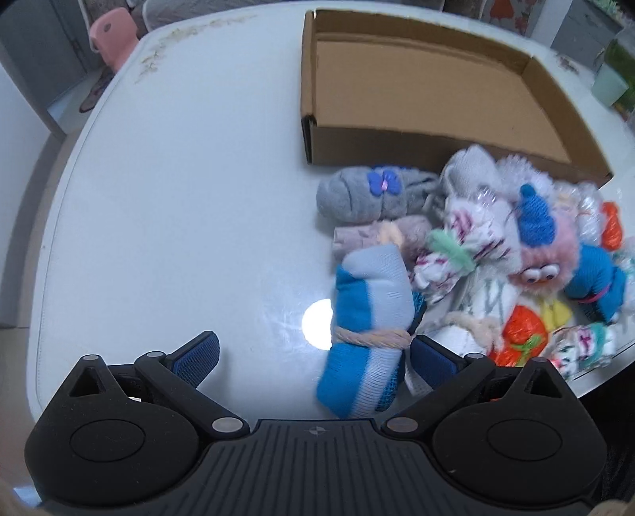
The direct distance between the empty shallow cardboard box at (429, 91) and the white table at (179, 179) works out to 26 centimeters.
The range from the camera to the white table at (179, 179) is 22 centimeters.
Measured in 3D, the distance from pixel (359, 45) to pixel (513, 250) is 29 centimeters.
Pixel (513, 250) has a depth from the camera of 15 centimeters.
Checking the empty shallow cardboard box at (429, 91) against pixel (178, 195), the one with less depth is pixel (178, 195).
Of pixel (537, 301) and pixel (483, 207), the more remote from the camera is pixel (537, 301).
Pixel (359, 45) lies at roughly 28 centimeters from the camera.
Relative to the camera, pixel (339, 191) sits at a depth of 17 centimeters.
